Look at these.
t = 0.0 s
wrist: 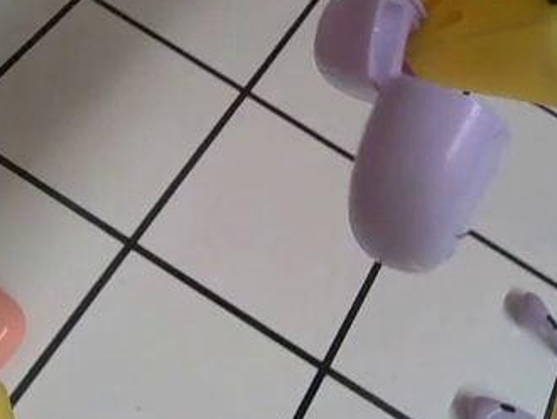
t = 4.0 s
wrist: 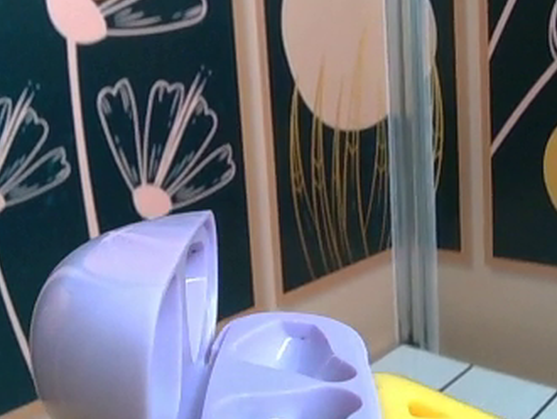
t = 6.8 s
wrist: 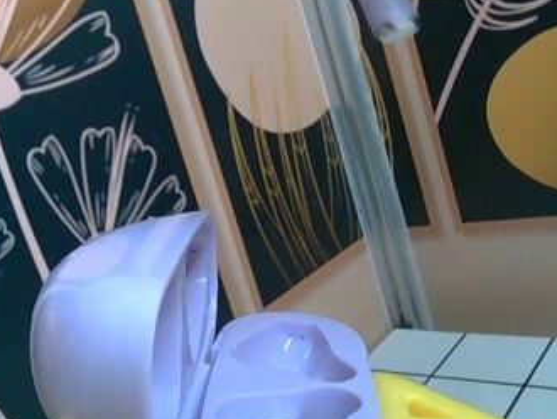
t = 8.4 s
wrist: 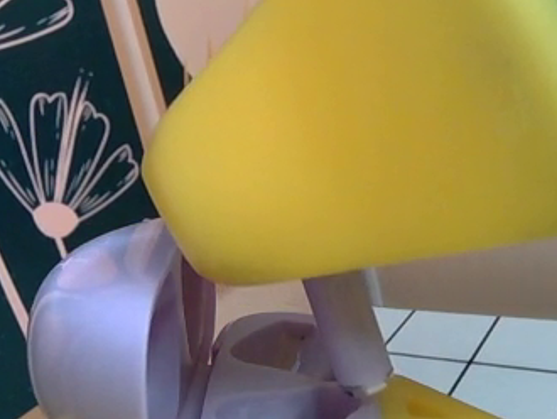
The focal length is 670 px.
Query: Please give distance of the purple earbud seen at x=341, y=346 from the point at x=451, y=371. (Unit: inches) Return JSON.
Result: {"answer_in": 24.2}
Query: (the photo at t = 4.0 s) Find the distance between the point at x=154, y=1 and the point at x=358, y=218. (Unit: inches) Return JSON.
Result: {"answer_in": 14.7}
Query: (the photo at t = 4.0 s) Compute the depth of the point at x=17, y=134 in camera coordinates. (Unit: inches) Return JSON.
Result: {"answer_in": 19.5}
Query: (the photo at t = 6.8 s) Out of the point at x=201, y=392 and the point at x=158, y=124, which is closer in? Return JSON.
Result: {"answer": "point at x=201, y=392"}
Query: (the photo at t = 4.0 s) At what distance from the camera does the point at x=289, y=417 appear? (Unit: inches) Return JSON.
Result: {"answer_in": 3.0}
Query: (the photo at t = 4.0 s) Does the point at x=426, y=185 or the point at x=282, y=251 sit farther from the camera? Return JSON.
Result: {"answer": "point at x=426, y=185"}
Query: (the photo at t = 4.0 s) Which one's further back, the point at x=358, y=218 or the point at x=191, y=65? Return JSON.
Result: {"answer": "point at x=358, y=218"}
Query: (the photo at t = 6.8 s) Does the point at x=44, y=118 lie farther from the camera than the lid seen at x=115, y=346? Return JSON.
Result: {"answer": true}
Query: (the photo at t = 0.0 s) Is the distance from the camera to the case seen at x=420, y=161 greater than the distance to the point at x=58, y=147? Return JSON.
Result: {"answer": false}
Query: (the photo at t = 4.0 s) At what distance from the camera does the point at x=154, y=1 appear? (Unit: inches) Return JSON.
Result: {"answer_in": 22.5}
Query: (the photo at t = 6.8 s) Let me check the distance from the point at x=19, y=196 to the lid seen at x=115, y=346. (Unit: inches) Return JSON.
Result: {"answer_in": 19.7}
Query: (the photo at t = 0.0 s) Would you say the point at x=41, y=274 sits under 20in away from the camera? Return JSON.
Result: {"answer": true}
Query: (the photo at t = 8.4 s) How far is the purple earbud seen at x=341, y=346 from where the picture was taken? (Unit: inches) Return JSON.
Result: {"answer_in": 3.1}
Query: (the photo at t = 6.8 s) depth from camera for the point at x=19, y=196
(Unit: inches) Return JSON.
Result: {"answer_in": 20.7}
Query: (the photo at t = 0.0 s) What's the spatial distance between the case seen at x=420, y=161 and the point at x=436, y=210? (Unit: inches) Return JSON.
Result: {"answer_in": 0.3}
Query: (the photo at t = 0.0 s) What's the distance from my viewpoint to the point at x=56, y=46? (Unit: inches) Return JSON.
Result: {"answer_in": 12.8}
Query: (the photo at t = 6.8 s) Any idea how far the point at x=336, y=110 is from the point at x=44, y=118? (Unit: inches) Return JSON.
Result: {"answer_in": 15.8}
